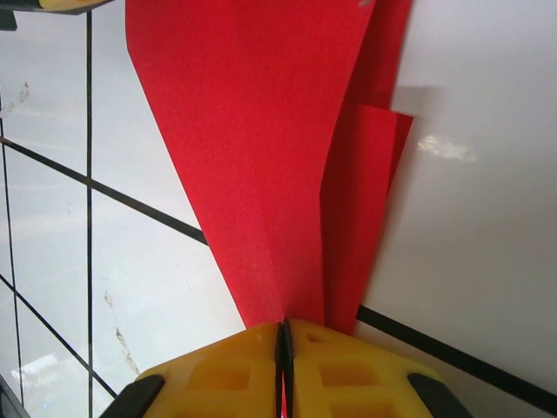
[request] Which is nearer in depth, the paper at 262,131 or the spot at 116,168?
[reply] paper at 262,131
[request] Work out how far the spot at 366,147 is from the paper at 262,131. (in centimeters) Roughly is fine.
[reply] 3
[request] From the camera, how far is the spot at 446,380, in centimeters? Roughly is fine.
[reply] 7
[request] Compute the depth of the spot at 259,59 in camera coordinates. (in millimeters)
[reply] 83
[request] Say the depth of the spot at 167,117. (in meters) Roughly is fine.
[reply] 0.11
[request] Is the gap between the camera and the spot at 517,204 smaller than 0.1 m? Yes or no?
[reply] Yes.
